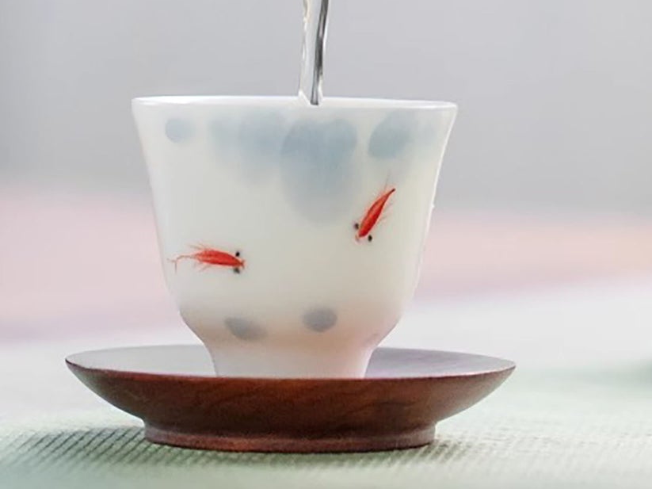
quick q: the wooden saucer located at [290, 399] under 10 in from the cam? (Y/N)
N
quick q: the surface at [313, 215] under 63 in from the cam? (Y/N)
Y
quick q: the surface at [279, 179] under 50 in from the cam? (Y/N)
Y
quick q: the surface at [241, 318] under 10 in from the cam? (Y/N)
N
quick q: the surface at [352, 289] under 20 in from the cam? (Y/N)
N
